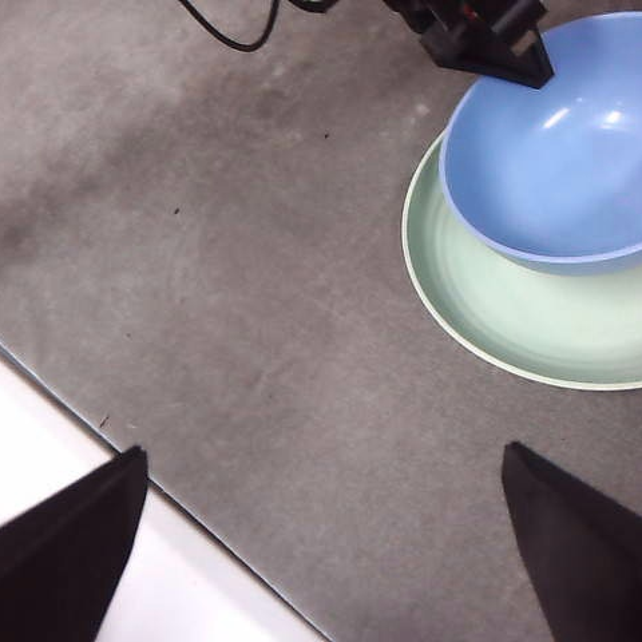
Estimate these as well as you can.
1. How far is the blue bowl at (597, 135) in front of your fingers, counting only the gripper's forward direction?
about 9.7 in
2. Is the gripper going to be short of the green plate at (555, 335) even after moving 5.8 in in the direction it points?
yes
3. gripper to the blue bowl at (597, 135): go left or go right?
right
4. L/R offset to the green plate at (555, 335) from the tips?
4.8 in right
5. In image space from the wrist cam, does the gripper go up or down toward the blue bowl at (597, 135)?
up
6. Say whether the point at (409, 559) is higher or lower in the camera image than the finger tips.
lower
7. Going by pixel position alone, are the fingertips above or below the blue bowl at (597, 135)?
below
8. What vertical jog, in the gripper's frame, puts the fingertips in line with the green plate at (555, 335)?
2.1 in down
